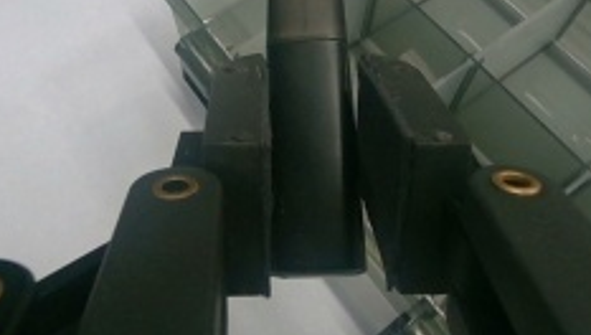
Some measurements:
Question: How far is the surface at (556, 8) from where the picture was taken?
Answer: Roughly 191 mm.

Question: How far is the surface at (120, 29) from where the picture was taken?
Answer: Roughly 230 mm.

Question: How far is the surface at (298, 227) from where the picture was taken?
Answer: Roughly 92 mm.

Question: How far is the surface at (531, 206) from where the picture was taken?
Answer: Roughly 70 mm.

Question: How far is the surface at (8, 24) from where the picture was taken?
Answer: Roughly 231 mm.

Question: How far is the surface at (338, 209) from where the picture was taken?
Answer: Roughly 92 mm.

